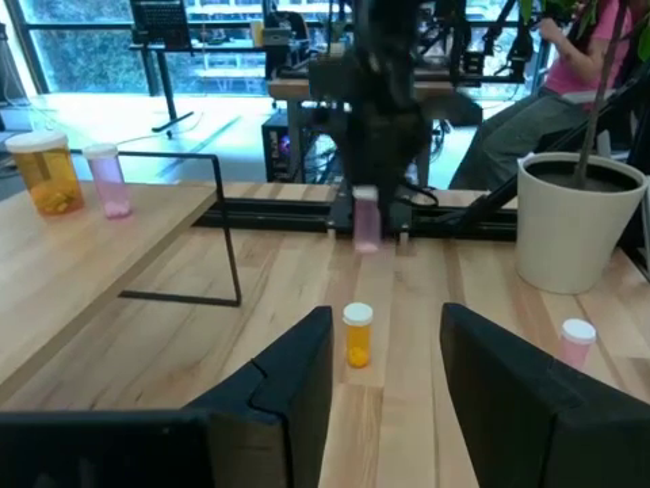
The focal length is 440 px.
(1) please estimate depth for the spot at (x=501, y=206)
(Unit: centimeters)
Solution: It's roughly 62.1 centimeters from the lens.
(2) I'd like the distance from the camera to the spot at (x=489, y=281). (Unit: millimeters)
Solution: Roughly 543 millimeters.
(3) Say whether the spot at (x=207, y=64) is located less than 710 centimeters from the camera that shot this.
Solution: yes
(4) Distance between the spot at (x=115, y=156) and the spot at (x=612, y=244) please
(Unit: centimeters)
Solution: roughly 52.1 centimeters
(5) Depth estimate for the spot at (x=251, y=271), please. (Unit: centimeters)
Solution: Estimated at 58.1 centimeters.
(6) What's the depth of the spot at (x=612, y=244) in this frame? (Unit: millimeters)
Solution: That's 484 millimeters.
